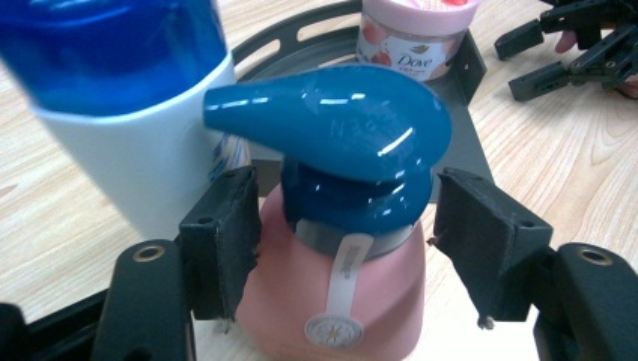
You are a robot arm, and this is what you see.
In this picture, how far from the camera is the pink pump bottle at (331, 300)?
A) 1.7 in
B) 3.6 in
B) 3.6 in
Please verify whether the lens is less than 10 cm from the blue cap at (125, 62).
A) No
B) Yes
B) Yes
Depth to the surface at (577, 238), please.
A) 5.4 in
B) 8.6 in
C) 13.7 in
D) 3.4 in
B) 8.6 in
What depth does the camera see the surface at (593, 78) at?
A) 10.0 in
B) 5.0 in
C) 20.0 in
A) 10.0 in
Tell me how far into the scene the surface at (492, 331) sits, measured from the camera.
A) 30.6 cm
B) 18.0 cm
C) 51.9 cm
B) 18.0 cm
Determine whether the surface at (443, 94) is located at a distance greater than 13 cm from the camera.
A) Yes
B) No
A) Yes
